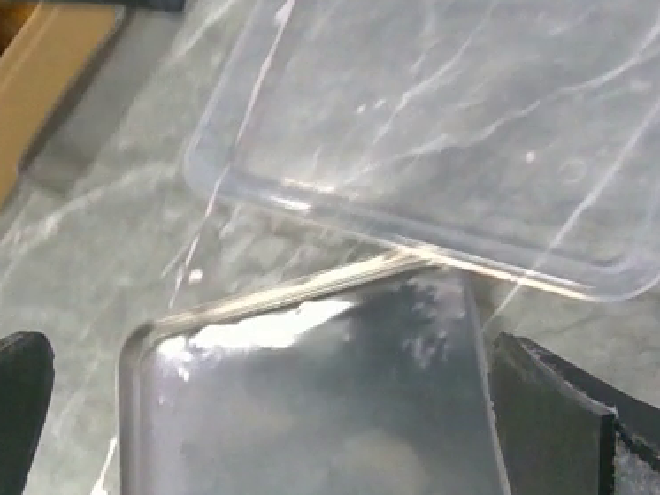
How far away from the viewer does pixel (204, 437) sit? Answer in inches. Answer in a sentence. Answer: The distance between the lens and pixel (204, 437) is 14.4 inches.
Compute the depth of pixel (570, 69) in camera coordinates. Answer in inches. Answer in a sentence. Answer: Measured from the camera, pixel (570, 69) is 14.0 inches away.
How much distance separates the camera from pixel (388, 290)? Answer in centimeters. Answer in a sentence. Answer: Pixel (388, 290) is at a depth of 35.2 centimeters.
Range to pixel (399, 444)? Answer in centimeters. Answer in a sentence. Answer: In camera coordinates, pixel (399, 444) has a depth of 32.4 centimeters.
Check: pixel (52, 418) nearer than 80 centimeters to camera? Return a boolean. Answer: true
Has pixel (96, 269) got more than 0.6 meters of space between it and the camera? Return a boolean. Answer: false
